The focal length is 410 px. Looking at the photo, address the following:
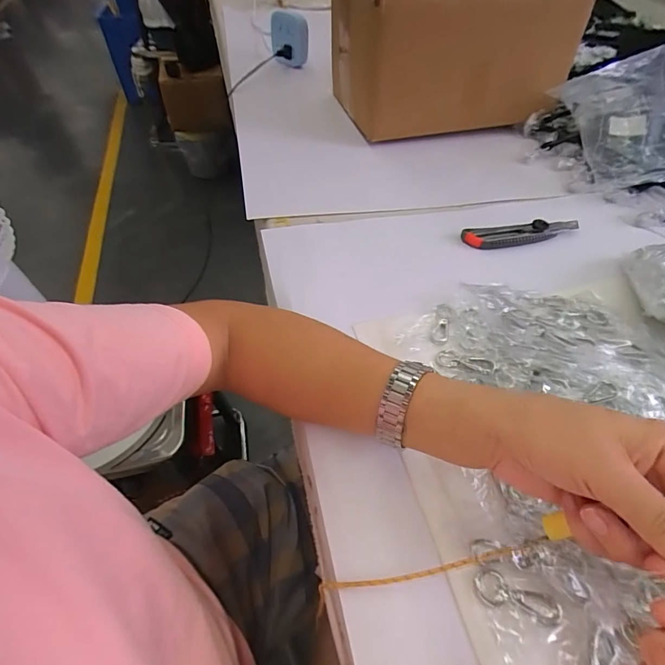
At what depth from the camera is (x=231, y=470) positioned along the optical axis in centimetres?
56.3

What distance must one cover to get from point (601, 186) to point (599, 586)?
0.57 meters

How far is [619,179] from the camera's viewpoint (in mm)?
581

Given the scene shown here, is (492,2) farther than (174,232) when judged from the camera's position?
No

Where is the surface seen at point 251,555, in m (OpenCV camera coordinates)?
(-0.096, 0.266, 0.484)

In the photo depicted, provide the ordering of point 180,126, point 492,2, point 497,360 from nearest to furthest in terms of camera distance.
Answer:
point 497,360
point 492,2
point 180,126

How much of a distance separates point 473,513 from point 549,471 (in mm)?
97

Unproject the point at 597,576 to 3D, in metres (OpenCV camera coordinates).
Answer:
(0.186, 0.171, 0.284)

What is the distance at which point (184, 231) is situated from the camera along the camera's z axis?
1916 millimetres

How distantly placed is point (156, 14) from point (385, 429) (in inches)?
90.57

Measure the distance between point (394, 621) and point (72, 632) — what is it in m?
0.20

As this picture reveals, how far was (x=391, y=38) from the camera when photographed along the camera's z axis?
822 mm

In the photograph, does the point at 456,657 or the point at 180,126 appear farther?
the point at 180,126

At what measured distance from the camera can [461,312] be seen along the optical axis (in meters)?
0.46

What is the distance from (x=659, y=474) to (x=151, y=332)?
342mm

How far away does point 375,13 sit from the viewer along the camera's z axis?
74.6 centimetres

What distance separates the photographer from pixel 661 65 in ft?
2.13

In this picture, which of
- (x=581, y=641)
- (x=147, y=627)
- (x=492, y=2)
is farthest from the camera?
(x=492, y=2)

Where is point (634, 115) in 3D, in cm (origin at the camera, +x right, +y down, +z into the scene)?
(47.5, -34.1, 63.7)

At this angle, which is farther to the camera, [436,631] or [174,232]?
[174,232]

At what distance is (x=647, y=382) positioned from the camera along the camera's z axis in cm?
35.2

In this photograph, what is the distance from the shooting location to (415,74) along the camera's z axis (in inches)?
37.90

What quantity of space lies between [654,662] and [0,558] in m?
0.30
